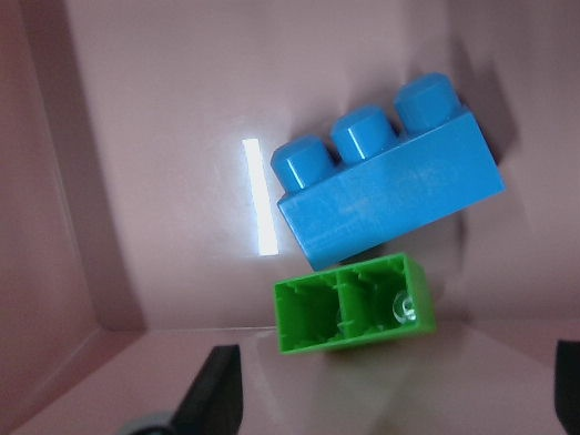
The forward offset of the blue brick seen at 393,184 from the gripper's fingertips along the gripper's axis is 0.074 m.
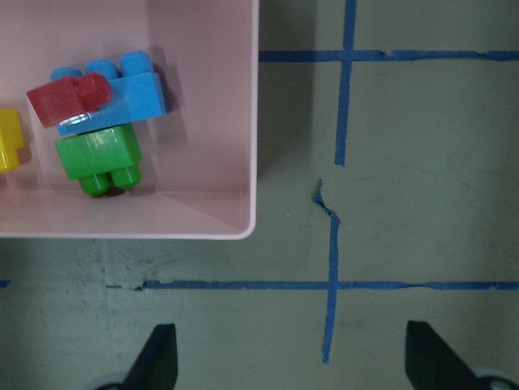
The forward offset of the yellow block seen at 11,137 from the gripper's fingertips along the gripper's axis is 0.207 m.
